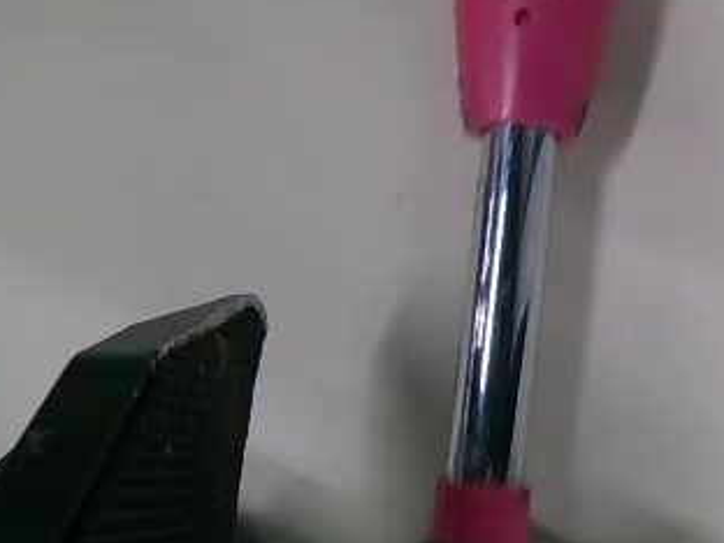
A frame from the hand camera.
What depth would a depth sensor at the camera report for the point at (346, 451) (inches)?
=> 5 inches
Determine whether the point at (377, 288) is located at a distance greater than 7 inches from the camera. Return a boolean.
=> false
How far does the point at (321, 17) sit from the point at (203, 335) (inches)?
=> 2 inches
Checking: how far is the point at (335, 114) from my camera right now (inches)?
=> 5 inches
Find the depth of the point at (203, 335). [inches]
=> 3 inches
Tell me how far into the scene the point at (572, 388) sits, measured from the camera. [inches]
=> 4 inches
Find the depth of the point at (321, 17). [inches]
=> 5 inches
